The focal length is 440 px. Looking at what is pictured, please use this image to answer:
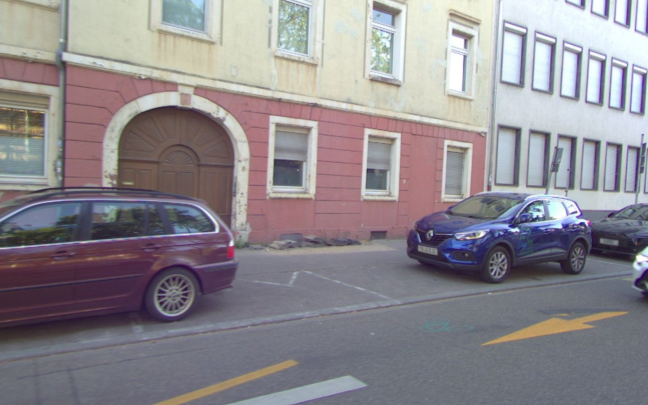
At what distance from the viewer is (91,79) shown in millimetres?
7918

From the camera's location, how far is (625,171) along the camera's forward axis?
21.6 metres

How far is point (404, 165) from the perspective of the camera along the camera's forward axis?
13.2m

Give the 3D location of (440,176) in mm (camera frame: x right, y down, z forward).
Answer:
(3704, -809, 14259)

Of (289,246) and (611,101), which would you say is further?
(611,101)

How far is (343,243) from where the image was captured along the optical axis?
36.5 feet

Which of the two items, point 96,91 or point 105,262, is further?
point 96,91

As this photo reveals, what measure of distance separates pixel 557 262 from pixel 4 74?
11.4 metres

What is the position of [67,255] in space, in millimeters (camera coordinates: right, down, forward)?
(-2572, 511, 4193)

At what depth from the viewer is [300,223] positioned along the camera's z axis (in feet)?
36.3

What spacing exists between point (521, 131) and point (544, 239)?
8701 millimetres

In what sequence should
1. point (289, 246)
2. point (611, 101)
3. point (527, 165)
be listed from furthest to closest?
point (611, 101) > point (527, 165) > point (289, 246)

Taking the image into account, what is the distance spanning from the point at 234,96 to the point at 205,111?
0.72 m

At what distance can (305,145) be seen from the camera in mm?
11203

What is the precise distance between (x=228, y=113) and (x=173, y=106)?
3.92ft

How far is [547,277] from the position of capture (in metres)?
8.91

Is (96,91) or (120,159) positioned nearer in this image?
(96,91)

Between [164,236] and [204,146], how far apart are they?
16.7 ft

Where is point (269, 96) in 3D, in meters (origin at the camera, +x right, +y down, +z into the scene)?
(-1.32, -2.42, 10.30)

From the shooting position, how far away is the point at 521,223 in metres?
8.72

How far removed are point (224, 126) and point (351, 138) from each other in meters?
3.66

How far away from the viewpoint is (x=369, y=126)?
12.3 meters

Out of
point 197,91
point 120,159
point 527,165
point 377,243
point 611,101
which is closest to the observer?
point 120,159
